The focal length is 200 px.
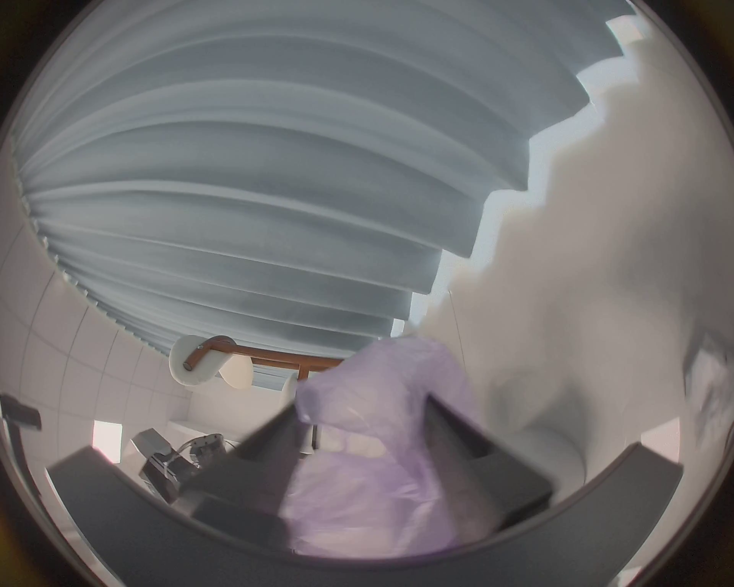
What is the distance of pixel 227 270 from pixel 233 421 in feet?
13.013

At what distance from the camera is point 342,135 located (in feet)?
1.071

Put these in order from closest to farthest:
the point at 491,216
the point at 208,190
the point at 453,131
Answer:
the point at 453,131
the point at 208,190
the point at 491,216

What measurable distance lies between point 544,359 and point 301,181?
55.1 cm

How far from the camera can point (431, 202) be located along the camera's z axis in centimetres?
40.0

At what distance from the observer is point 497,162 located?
29.2cm

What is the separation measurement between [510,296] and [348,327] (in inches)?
25.33

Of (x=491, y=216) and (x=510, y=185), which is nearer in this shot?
(x=510, y=185)

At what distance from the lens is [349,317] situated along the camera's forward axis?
2.756 feet

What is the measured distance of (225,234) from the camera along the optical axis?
46.3 cm

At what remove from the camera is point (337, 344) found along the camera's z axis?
0.967 m

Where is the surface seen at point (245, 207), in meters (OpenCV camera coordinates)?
(-0.323, -0.230, 0.454)

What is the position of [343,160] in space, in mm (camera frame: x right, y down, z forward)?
(-45, -267, 352)

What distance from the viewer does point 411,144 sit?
0.325 metres

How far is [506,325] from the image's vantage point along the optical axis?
35.6cm

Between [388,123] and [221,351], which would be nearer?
[388,123]

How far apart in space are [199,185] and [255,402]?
3980 millimetres

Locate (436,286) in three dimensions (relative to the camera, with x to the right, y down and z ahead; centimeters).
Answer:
(23.7, -2.4, 65.3)

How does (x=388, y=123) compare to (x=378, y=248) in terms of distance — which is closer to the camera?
(x=388, y=123)

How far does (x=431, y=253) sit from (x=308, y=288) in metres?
0.415

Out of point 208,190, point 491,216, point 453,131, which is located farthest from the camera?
point 491,216

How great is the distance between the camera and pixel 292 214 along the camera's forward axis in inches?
19.02

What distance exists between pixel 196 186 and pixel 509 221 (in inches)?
27.16
